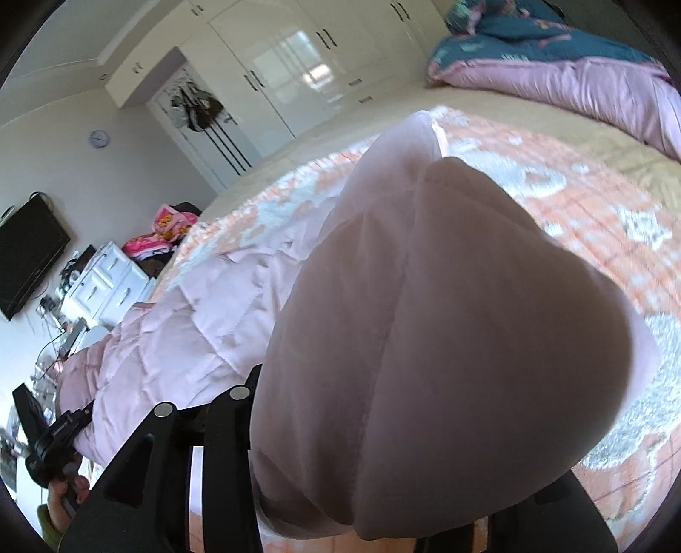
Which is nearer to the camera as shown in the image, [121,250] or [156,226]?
[121,250]

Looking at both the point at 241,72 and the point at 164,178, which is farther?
the point at 164,178

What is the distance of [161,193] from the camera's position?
220.4cm

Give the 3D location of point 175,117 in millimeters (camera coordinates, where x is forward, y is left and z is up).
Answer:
(2318, 2057, 2041)

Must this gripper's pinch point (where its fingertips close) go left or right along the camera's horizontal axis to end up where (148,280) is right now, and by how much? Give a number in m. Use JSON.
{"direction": "left", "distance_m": 1.306}

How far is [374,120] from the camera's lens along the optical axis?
0.83 meters

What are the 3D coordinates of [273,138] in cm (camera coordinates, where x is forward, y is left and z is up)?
(231.4, 66.5, 143.8)

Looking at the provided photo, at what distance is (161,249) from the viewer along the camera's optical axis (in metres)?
1.56

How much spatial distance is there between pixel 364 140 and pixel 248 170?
1132 millimetres

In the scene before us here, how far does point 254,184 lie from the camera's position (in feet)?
3.35

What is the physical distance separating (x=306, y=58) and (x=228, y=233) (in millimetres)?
2229

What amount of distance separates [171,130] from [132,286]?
2.45 meters

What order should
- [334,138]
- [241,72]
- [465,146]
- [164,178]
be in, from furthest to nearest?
[164,178] → [241,72] → [334,138] → [465,146]

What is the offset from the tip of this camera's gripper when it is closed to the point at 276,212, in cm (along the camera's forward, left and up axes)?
(44.1, 14.5, 18.9)

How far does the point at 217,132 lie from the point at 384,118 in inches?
109.12

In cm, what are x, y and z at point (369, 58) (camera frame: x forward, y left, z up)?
(179.9, -28.9, 208.8)

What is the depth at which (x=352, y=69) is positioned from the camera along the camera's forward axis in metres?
1.88

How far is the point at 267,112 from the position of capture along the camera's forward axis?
2.12 metres

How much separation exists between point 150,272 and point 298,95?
2034 millimetres

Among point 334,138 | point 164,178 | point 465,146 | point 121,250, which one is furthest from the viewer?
point 164,178

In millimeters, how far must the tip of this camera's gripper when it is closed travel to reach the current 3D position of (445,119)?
598

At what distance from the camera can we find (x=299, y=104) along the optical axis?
82.59 inches

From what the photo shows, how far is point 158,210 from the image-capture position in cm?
210.4

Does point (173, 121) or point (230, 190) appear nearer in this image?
point (230, 190)

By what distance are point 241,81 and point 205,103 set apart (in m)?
0.76

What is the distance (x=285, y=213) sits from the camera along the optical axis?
53.7 centimetres
